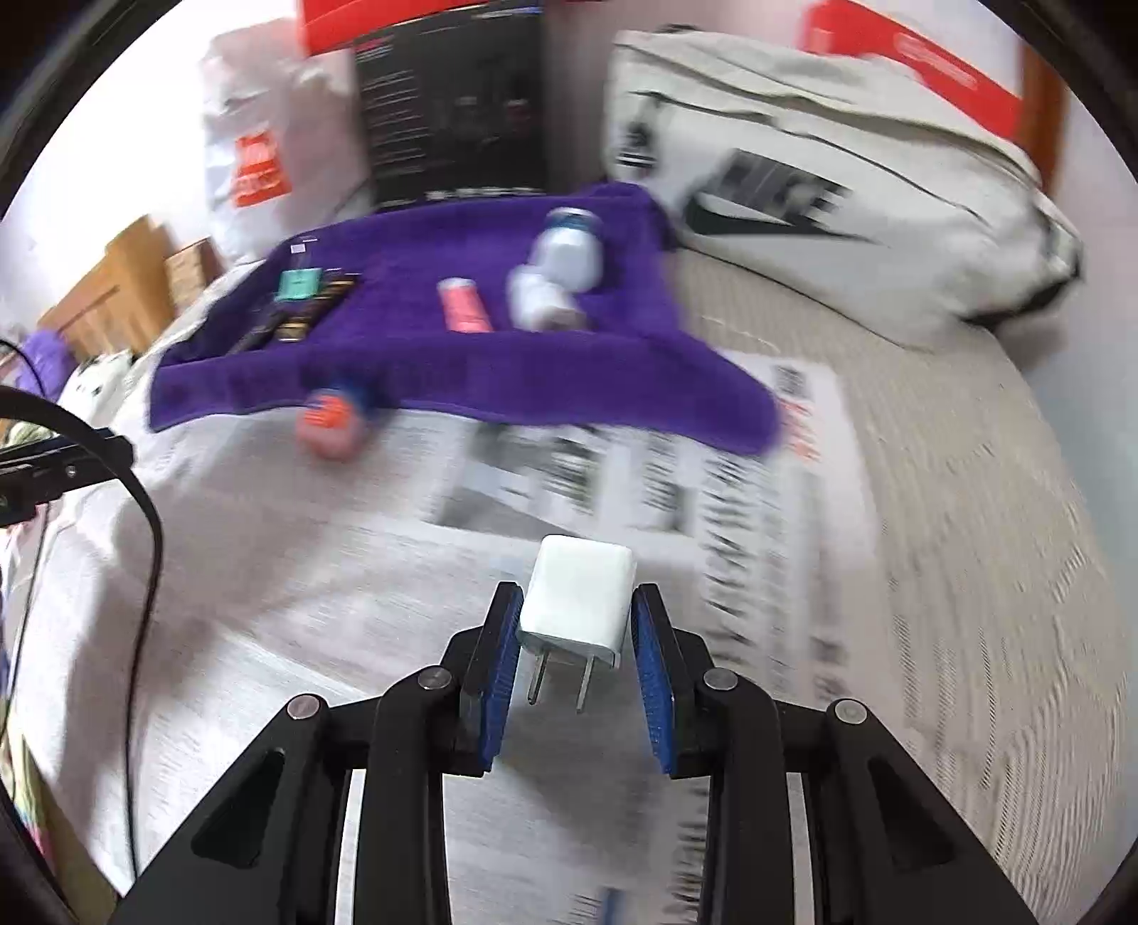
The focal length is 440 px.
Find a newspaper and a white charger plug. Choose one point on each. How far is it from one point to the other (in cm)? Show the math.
Newspaper: pixel (290, 592), depth: about 14.1 cm
White charger plug: pixel (578, 598), depth: about 10.2 cm
Gap in the image plane: about 11.4 cm
Depth gap = 14.1 - 10.2 = 3.9 cm
Total distance = sqrt(gap in the image plane^2 + depth gap^2) = sqrt(11.4^2 + 3.9^2) = 12.0 cm
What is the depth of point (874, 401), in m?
0.20
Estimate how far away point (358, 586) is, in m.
0.14
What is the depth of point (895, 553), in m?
0.15
